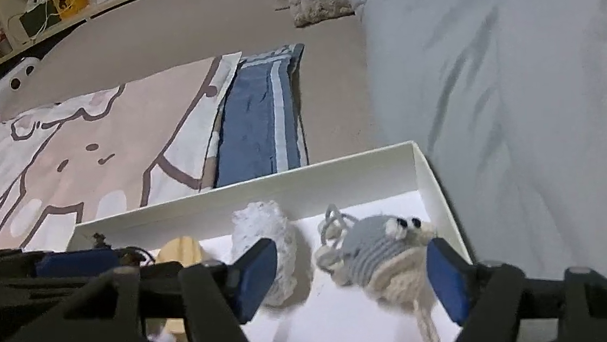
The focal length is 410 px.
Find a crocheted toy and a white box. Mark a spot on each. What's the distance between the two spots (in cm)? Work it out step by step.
Crocheted toy: pixel (378, 253), depth ≈ 23.6 cm
White box: pixel (330, 319), depth ≈ 25.3 cm
Offset in the image plane ≈ 6.0 cm
Depth offset = 25.3 - 23.6 = 1.7 cm
Straight-line distance = √(offset in the image plane² + depth offset²) = √(6.0² + 1.7²) = 6.2 cm
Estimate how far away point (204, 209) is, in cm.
30.7
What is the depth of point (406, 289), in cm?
23.3
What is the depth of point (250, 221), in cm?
28.0
